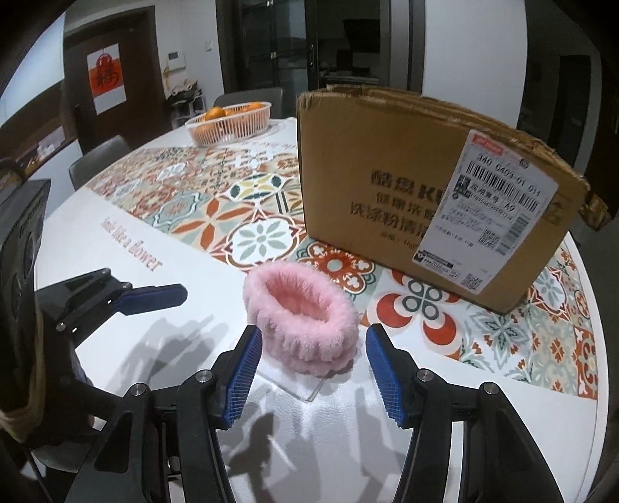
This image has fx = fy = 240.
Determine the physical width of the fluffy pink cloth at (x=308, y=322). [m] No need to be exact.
0.09 meters
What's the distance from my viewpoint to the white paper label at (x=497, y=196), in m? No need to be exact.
0.12 meters
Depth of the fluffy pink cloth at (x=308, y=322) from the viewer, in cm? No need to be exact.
13 centimeters
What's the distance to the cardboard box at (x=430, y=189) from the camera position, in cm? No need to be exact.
15 centimeters
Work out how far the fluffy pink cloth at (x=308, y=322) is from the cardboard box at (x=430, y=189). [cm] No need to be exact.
12 centimeters
